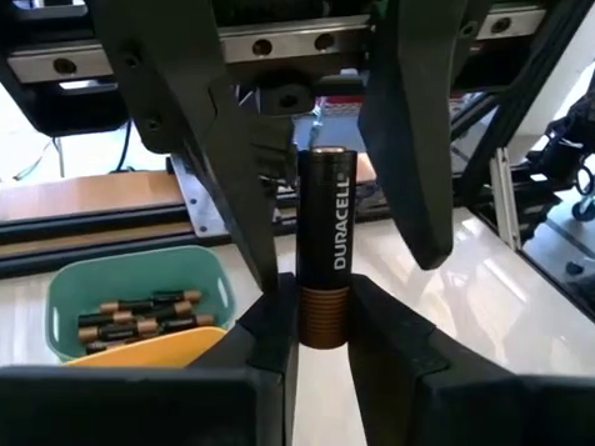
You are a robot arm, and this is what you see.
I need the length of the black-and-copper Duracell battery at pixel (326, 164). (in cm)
The maximum extent of the black-and-copper Duracell battery at pixel (326, 164) is roughly 4.6 centimeters.
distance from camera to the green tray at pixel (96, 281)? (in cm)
Relative to the camera, the green tray at pixel (96, 281) sits at a depth of 38.8 centimeters.
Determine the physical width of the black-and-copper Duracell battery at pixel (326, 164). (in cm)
Width-wise, the black-and-copper Duracell battery at pixel (326, 164) comes in at 1.3 centimeters.
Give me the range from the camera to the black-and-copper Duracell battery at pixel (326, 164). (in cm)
The black-and-copper Duracell battery at pixel (326, 164) is at a depth of 8.9 centimeters.
